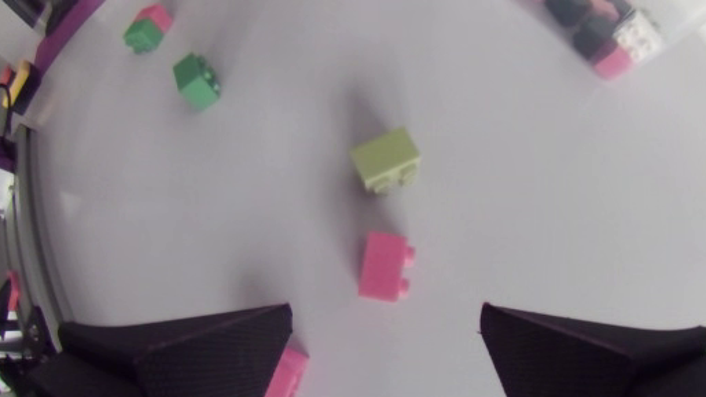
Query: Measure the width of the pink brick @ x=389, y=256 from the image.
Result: 0.7 in
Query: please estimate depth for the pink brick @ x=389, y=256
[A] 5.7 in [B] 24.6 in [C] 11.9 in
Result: A
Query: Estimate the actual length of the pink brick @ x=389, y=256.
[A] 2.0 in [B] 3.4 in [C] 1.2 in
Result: C
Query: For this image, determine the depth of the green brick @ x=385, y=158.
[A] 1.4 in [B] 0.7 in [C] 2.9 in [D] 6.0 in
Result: D
